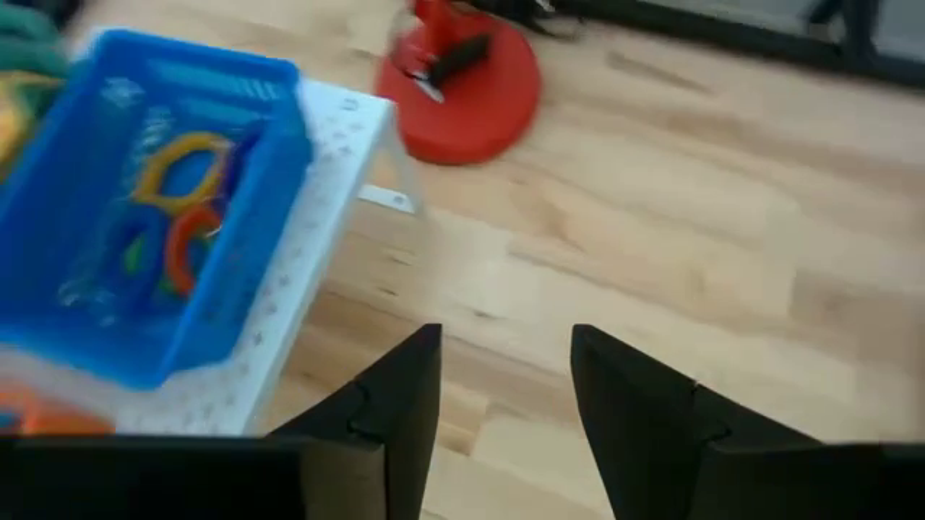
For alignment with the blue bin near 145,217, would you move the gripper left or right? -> Left
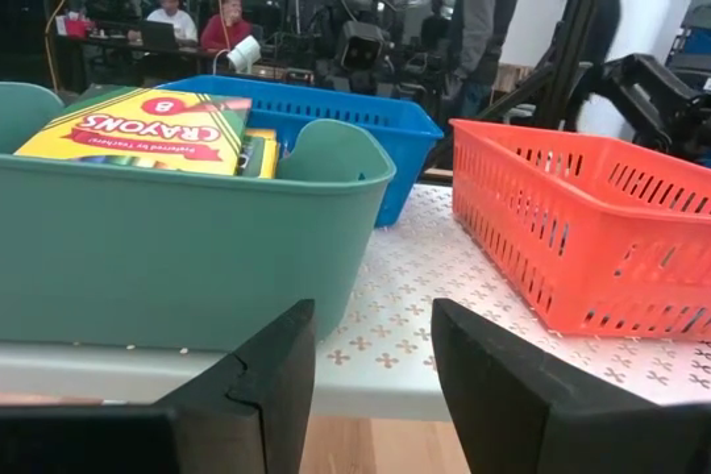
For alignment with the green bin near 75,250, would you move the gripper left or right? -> Left
